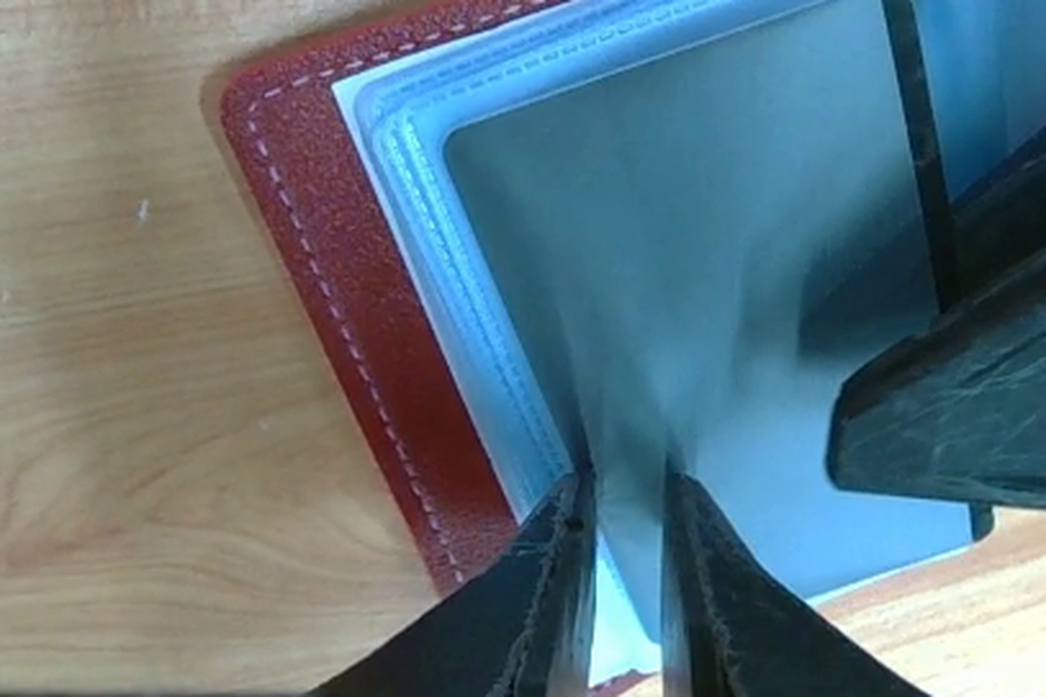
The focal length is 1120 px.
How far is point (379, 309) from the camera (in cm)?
13.1
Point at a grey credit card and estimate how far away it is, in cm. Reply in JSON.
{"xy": [705, 194], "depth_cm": 13.9}
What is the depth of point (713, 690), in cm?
8.2
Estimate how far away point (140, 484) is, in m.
0.129
